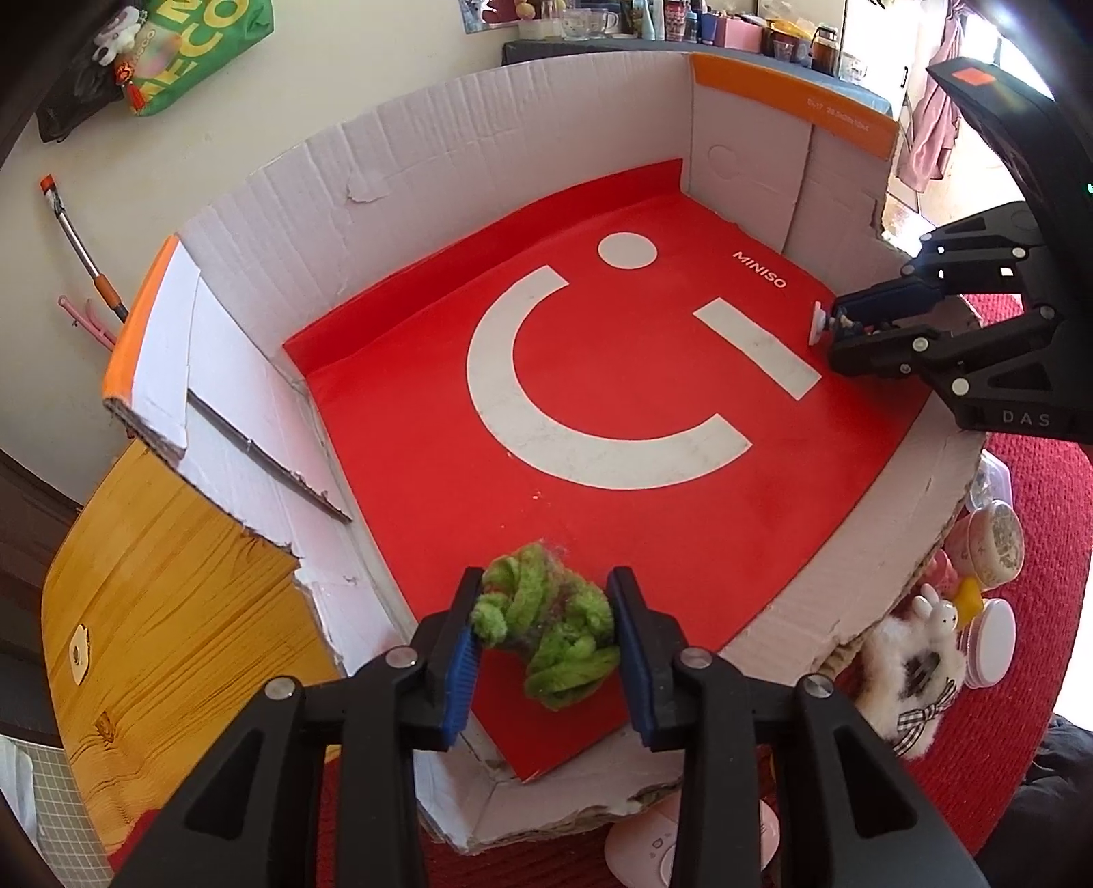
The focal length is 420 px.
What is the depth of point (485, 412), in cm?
16.7
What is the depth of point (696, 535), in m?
0.136
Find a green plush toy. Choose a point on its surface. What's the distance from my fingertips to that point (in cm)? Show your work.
Where the fingertips would meet: pixel (546, 583), depth: about 13.1 cm
Green plush toy: pixel (540, 612), depth: about 9.8 cm
Forward = object depth - fingertip depth = 9.8 - 13.1 = -3.3 cm
Right of the fingertips: about -0.1 cm
Down from the fingertips: about -0.1 cm
Total distance = sqrt(forward^2 + right^2 + down^2) = sqrt((-3.3)^2 + (-0.1)^2 + (-0.1)^2) = 3.3 cm
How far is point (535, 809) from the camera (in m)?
0.078
